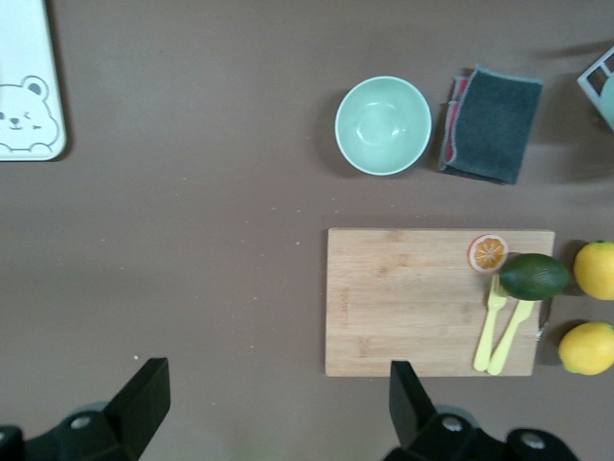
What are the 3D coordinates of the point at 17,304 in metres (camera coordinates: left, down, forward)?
(0.451, 0.115, 0.580)

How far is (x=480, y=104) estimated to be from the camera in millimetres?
492

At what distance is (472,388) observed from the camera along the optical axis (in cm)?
60.5

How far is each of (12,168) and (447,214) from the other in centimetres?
62.9

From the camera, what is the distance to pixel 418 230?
1.760ft

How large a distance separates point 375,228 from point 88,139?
1.393 ft

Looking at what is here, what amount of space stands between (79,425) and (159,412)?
0.139ft

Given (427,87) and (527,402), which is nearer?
(427,87)

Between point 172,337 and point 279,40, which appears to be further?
point 172,337

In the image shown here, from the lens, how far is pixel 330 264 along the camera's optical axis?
0.547 m

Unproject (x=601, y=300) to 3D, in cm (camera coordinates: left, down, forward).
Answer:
(-45.5, 10.8, 57.2)

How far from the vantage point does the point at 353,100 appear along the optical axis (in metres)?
0.474

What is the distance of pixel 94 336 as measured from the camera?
590 millimetres

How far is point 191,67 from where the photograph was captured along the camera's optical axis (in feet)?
1.643

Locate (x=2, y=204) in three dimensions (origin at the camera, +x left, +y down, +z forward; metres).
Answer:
(0.445, -0.038, 0.544)

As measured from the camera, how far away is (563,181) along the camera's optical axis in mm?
531

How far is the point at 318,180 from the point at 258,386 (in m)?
0.348

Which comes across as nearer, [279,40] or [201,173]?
[279,40]

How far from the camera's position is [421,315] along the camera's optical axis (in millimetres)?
566

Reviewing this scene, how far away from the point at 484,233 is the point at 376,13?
33.4 cm

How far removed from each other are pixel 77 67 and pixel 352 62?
370 mm
